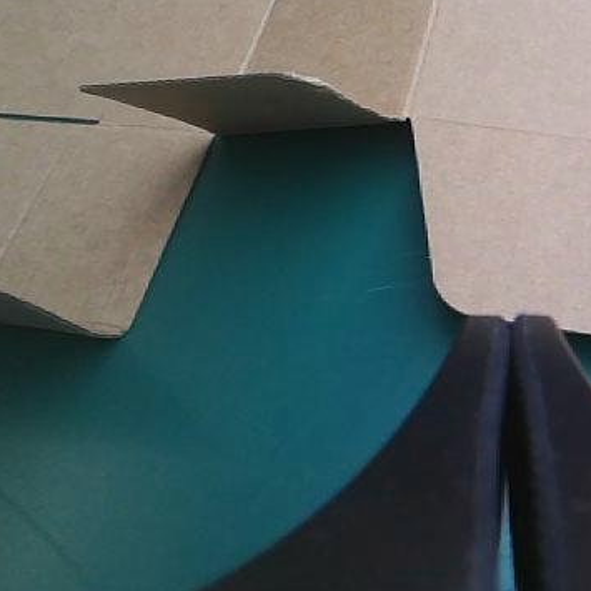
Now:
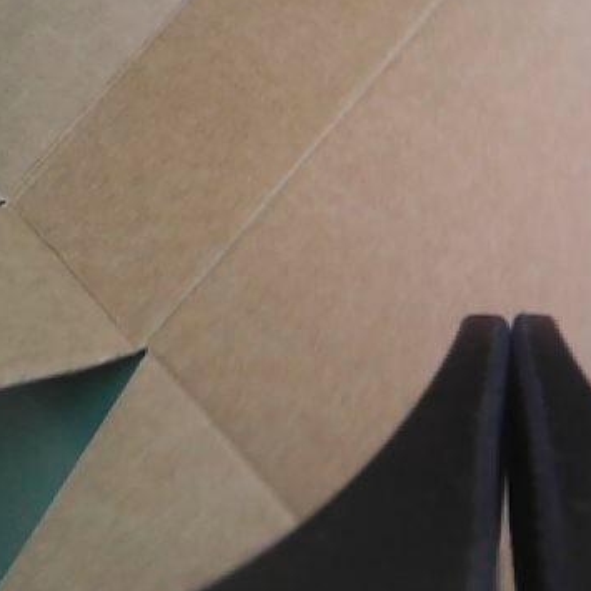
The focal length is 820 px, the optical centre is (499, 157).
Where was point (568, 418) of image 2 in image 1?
on the gripper
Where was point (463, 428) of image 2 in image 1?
on the gripper
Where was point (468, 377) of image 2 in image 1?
on the gripper
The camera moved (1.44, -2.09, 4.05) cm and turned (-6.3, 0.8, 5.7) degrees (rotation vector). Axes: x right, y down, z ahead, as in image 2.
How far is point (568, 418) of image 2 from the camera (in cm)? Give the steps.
Match in image 1: it moves with the camera, so can't triangulate
Estimated depth ≈ 8.9 cm
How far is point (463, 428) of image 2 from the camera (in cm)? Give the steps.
Match in image 1: it moves with the camera, so can't triangulate
Estimated depth ≈ 8.6 cm
